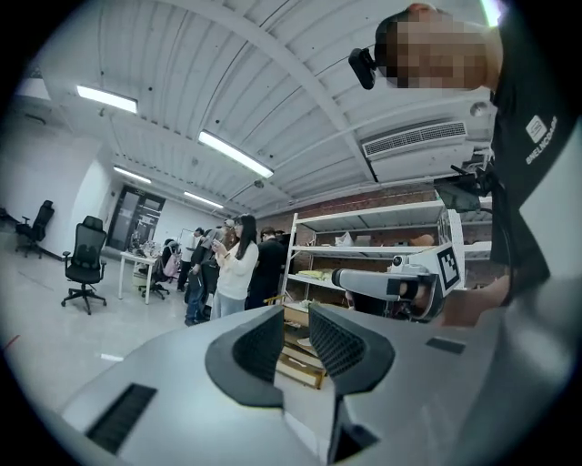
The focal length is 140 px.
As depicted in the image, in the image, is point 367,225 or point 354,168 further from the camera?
point 354,168

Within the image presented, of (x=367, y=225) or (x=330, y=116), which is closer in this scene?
(x=330, y=116)

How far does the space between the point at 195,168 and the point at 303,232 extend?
9.685ft

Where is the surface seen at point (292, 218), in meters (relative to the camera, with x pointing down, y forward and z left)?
(-0.395, 3.275, 0.014)

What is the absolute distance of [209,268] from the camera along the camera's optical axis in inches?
59.36

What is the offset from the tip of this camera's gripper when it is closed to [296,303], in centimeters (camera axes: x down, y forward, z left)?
(96.0, 180.7, -5.1)

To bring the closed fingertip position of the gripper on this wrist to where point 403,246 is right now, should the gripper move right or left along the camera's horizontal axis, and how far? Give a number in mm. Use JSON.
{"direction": "right", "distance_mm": 1052}

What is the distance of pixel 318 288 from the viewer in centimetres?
224.8

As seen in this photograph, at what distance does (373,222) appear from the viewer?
5.641 feet

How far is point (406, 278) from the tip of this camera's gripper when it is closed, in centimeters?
13.2

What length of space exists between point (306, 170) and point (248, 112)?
139.2 centimetres

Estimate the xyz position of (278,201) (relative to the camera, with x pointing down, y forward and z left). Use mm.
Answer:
(-954, 3797, 401)

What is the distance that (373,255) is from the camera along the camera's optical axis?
1.661 metres

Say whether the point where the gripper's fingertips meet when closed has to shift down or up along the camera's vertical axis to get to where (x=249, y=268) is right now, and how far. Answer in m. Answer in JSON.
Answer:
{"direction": "down", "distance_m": 0.253}

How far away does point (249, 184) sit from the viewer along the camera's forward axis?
3.141 metres

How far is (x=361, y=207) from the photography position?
2.147 metres

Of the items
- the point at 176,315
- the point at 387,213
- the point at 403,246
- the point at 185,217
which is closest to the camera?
the point at 403,246

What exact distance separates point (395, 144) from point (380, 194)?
876mm

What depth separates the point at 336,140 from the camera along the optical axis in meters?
1.684

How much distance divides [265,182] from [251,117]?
148.2 centimetres

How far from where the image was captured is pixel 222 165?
2477 millimetres

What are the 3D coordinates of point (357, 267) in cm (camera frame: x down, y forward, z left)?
(47.5, 191.3, -96.8)

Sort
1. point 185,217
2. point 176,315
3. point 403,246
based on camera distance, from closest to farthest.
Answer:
point 403,246 → point 176,315 → point 185,217

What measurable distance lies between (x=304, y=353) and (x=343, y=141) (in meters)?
2.777

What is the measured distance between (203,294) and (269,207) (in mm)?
3023

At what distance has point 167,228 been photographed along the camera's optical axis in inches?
145.84

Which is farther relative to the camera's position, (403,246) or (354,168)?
(354,168)
